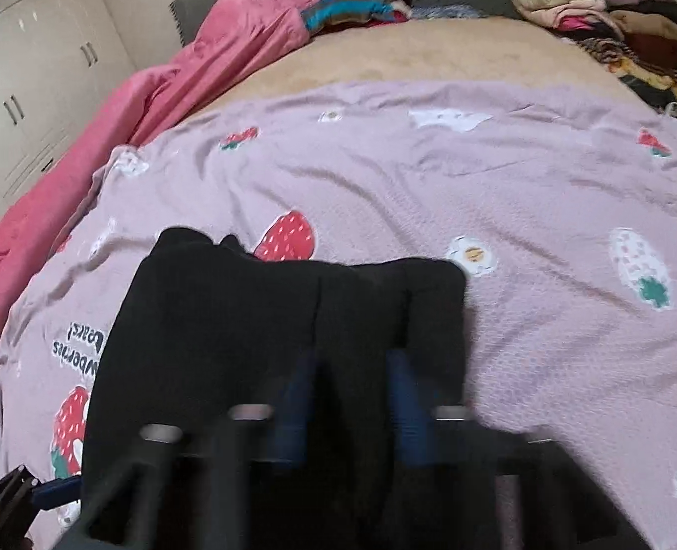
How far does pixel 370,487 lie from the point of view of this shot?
9.9 centimeters

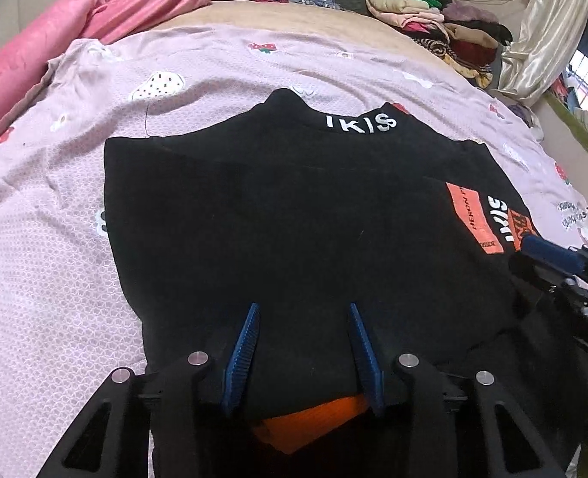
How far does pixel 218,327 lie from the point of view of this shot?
10.2 centimeters

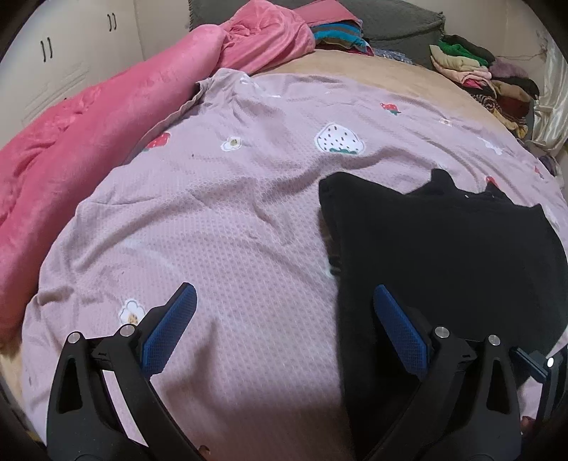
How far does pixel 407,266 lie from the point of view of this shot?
14.0 centimeters

